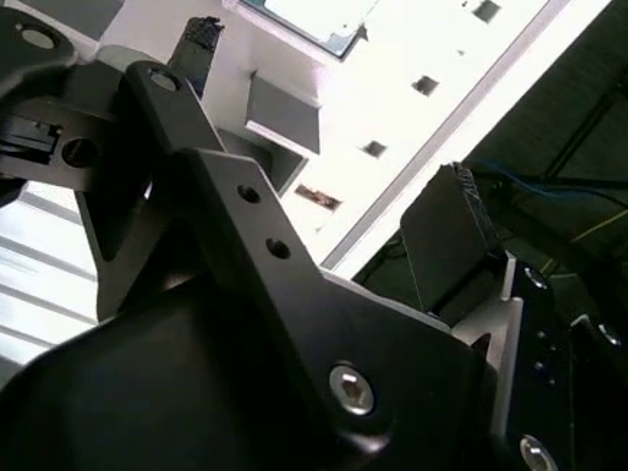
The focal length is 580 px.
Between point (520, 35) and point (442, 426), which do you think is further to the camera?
point (520, 35)

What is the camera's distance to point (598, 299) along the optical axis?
52.97 inches

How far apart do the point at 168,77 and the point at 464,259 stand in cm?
7.7

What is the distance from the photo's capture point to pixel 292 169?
24.0 centimetres

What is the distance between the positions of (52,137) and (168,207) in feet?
0.084

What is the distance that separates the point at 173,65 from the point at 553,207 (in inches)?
52.24

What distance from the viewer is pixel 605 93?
114.0 centimetres

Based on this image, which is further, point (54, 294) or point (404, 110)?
point (54, 294)

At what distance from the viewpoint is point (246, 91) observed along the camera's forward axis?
0.253 metres

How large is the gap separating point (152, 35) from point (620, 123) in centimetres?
118.0

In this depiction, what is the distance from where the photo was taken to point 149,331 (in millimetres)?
71

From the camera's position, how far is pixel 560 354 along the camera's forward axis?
0.103 meters

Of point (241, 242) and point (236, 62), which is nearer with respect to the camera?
point (241, 242)

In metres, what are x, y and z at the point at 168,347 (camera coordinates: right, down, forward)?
(-0.018, 0.014, 0.071)

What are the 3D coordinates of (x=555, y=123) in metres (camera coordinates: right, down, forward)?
(0.492, -0.229, 1.187)

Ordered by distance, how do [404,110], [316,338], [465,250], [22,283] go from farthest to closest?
[22,283]
[404,110]
[465,250]
[316,338]

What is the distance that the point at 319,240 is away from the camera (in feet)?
1.059

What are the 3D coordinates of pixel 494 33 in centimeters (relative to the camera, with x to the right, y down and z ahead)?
(7.7, -8.6, 24.6)

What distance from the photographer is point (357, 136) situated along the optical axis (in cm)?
27.8

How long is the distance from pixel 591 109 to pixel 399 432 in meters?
1.248

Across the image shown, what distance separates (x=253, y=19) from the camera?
0.219 meters

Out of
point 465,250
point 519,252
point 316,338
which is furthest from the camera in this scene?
point 519,252

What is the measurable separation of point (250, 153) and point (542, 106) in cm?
104.2
